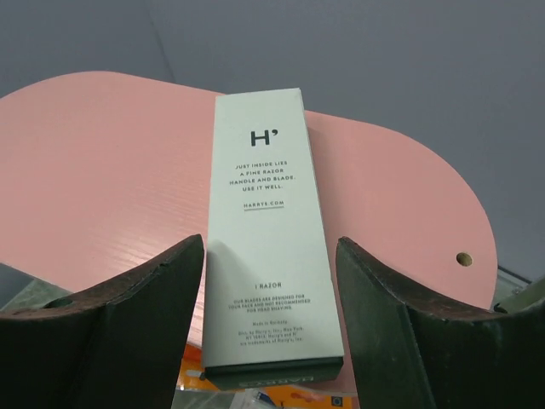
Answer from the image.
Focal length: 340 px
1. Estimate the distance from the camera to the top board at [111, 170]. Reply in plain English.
The estimated depth of the top board at [111, 170] from the camera is 23.1 cm.
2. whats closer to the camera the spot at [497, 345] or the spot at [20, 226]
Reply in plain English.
Comparing the spot at [497, 345] and the spot at [20, 226], the smaller distance from the camera belongs to the spot at [497, 345].
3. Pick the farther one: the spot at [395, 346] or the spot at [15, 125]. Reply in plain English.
Seen from the camera, of the spot at [395, 346] and the spot at [15, 125] the further one is the spot at [15, 125].
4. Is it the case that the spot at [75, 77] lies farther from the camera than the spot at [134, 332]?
Yes.
